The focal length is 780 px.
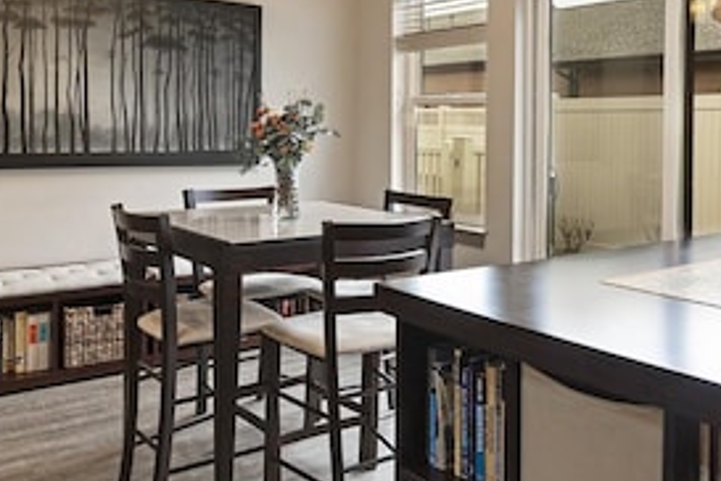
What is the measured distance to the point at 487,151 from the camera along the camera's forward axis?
13.7 ft

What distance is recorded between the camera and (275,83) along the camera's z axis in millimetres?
4867

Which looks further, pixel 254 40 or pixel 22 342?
pixel 254 40

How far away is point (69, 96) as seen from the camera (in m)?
4.24

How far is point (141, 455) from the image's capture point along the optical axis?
3.25 meters

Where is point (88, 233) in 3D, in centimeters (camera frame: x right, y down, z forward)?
(-143, -6, 447)

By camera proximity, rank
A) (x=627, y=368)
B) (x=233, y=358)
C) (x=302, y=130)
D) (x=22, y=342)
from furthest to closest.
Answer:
1. (x=22, y=342)
2. (x=302, y=130)
3. (x=233, y=358)
4. (x=627, y=368)

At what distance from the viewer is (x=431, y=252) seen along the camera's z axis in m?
2.66

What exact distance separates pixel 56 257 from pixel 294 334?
2.19 m

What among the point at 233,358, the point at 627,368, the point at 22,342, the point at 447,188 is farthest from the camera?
the point at 447,188

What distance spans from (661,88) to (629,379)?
2.70 meters

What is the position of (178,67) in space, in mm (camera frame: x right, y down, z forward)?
(-1001, -989, 4492)

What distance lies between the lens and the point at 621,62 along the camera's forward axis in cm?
355

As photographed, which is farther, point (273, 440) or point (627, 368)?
point (273, 440)

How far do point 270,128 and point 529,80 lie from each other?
154 cm

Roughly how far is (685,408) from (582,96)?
309 centimetres

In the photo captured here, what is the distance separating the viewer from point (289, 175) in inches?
125

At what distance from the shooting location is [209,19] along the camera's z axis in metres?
4.55

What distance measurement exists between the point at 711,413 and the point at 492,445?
52 cm

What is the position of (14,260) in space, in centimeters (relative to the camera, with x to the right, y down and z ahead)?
(-172, 7, 429)

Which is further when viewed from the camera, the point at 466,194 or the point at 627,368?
the point at 466,194

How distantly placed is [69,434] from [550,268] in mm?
2512

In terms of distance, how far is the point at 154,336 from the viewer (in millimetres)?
2818
